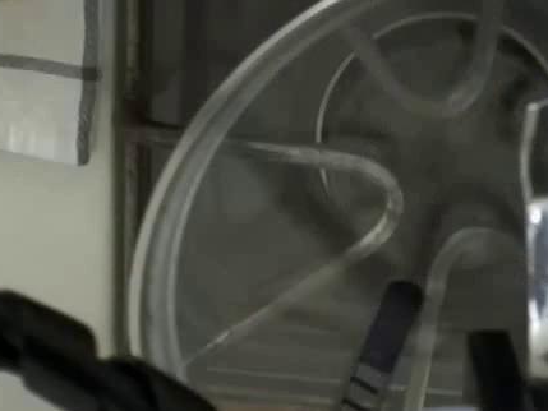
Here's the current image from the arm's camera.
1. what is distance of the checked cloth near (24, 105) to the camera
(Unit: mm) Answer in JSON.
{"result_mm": 318}
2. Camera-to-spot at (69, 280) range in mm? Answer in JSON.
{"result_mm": 350}
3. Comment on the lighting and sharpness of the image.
Dim and rather blurry.
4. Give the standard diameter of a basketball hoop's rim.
A standard basketball rim is 18 inches (about 46 cm) in diameter.
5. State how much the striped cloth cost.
Can't tell from the photo.
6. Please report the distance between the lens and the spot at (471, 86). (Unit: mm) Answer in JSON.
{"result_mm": 308}
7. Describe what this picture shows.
A dim, blurry close-up shows a large round transparent object with curved, pale tube-like shapes seen within its rim, dark objects along the bottom edge, and a pale cloth with dark stripes at the upper left.
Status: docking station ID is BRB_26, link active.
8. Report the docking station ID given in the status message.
BRB_26
